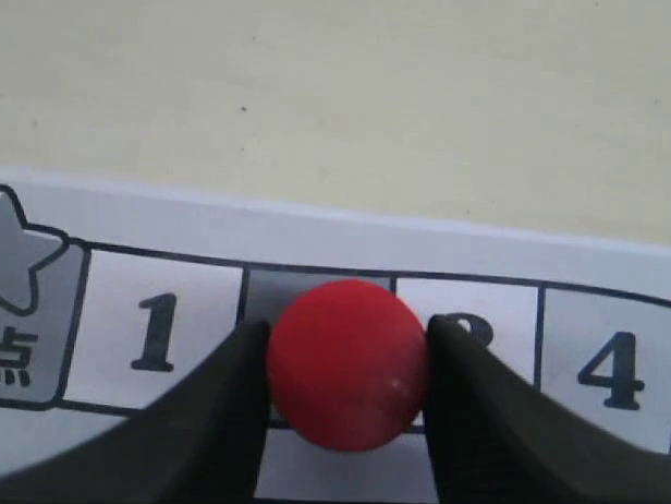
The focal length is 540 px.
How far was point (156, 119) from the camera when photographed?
0.168m

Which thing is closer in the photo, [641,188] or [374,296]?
[374,296]

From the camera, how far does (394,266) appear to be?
0.544ft

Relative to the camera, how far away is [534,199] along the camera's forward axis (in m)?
0.173

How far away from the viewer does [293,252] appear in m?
0.164

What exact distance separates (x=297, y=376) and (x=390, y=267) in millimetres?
66

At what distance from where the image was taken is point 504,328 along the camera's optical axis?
165 millimetres

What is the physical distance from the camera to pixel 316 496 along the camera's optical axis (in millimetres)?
154

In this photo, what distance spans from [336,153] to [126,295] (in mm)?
77

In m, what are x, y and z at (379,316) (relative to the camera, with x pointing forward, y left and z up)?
(0.111, -0.009, -0.013)

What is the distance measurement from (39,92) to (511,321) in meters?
0.162

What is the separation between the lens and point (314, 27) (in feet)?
0.581

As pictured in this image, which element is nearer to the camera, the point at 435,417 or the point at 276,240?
the point at 435,417

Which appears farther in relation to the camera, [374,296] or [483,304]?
[483,304]

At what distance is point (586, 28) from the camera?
18.5 centimetres

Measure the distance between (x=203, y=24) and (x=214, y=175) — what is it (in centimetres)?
5.2

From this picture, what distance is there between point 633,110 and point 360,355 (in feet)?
0.453

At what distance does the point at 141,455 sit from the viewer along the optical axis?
0.214ft

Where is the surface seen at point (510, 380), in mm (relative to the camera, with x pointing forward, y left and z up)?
(89, -28, -21)

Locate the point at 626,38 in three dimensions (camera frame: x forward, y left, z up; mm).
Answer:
(186, -101, 74)

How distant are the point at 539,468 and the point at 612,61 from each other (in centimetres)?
16.7
